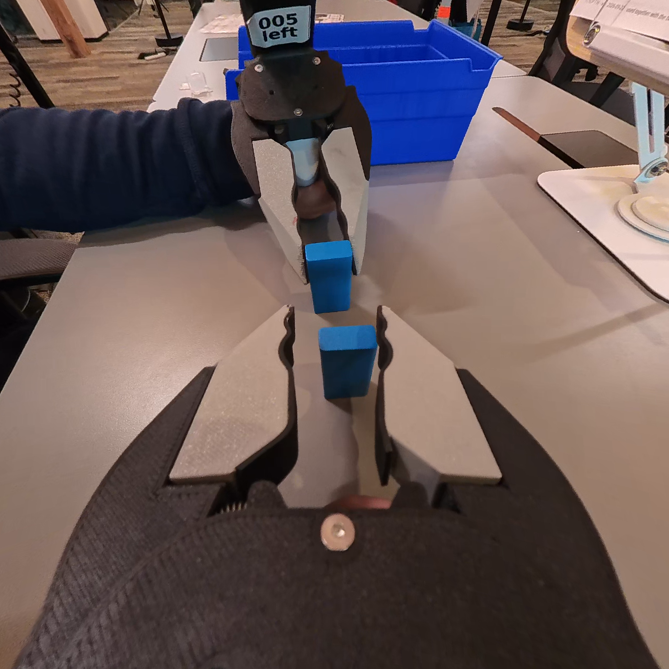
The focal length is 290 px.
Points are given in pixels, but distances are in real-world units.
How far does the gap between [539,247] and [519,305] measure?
8.7 centimetres

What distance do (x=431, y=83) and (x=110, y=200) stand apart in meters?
0.349

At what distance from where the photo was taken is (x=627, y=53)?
0.215 m

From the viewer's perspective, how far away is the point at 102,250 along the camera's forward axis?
0.930 ft

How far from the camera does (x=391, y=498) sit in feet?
0.517

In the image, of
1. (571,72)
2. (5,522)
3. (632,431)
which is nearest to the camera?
(5,522)

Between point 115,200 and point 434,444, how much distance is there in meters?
0.358

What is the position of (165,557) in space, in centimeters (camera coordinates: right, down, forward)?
(-2.7, 3.6, 4.7)

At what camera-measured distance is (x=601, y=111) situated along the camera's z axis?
480 mm

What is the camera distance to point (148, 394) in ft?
0.640

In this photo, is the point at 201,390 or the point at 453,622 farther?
the point at 201,390

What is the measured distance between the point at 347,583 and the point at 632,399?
24.3 centimetres

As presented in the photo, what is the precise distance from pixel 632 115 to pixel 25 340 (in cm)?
181.1

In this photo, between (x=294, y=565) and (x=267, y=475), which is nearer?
(x=294, y=565)

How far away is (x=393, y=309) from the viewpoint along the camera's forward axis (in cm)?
23.6

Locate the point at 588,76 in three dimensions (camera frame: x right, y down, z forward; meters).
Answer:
(1.865, -1.878, 2.093)

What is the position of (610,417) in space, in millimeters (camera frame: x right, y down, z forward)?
(177, 54, 181)

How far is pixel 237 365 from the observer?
9.4 centimetres

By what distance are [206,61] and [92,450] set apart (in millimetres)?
886

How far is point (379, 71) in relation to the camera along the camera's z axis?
28.8 centimetres

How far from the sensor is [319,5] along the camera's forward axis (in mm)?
1126

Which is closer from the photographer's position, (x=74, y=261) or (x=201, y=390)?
(x=201, y=390)

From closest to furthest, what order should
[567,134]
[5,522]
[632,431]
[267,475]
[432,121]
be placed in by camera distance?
[267,475] < [5,522] < [632,431] < [432,121] < [567,134]
